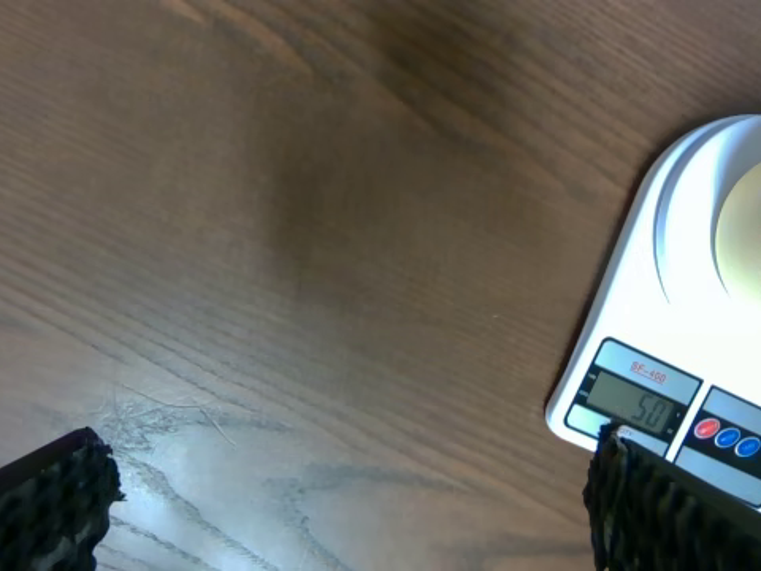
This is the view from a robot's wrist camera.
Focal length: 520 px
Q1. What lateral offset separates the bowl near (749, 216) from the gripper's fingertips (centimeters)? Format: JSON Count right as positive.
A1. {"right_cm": 18.9}

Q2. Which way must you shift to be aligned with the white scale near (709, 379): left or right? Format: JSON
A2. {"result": "right"}

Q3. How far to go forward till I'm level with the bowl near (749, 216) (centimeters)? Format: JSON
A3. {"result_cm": 16.4}

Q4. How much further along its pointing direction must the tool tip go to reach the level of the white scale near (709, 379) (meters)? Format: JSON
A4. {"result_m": 0.165}

